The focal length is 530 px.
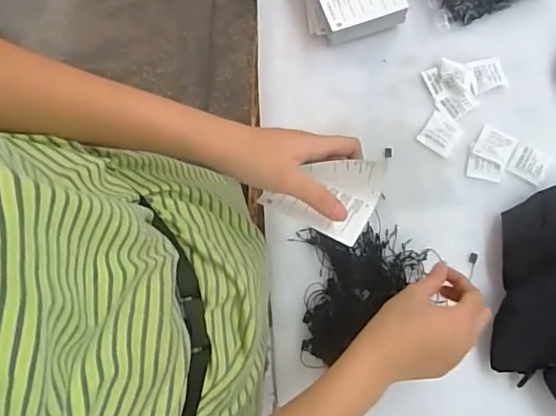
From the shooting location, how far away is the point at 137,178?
42.6cm

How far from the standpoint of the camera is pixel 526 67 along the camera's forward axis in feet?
1.891

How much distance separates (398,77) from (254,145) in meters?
0.263

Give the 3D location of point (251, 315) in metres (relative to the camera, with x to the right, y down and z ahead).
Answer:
(-0.018, 0.081, 0.407)

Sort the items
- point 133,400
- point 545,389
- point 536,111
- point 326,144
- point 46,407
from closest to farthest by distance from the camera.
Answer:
1. point 46,407
2. point 133,400
3. point 326,144
4. point 545,389
5. point 536,111

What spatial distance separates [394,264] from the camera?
0.545m

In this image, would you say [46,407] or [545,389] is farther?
[545,389]

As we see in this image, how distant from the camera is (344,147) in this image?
435 millimetres

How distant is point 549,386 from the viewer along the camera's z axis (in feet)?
1.628

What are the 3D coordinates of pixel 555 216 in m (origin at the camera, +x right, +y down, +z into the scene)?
(0.294, 0.009, 0.528)

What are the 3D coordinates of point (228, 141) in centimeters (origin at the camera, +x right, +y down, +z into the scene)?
(-3.5, -4.9, 39.7)

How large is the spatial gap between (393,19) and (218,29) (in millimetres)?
974

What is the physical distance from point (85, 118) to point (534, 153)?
0.448 metres

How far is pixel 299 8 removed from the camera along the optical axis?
62.3 centimetres

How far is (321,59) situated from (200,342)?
364mm

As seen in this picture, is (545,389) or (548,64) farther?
(548,64)

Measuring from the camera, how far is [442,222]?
55.2 centimetres

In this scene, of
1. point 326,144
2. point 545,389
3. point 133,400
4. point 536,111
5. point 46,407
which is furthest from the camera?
point 536,111

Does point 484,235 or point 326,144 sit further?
point 484,235

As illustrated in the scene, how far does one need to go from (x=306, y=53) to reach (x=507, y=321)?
36.7 centimetres

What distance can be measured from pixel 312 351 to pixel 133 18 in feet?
4.168

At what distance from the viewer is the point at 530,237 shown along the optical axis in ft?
1.732

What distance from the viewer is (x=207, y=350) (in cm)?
37.9
